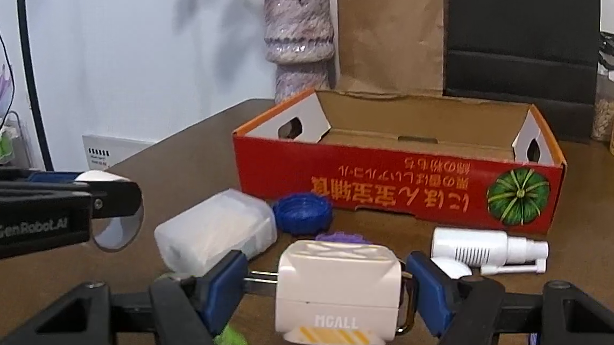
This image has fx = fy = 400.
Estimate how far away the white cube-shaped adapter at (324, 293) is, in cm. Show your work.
True size ≈ 4.0 cm
Opposite edges: (276, 290), (401, 298)
Size in the image = √((401 - 276)² + (298 - 290)²) = 125 px
Distance = focal length · true size / size in the image = 400 · 4.0 / 125 = 12.8 cm
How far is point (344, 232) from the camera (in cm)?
36.6
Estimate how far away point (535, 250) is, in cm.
28.8
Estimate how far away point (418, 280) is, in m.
0.12
